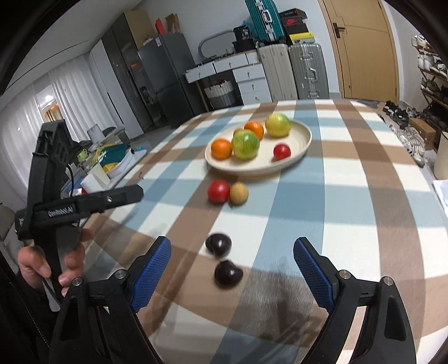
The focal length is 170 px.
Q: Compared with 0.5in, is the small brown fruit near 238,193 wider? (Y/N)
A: Y.
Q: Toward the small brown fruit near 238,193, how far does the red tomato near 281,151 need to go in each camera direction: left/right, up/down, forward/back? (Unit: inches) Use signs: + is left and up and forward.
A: +2.6, -2.5, -1.2
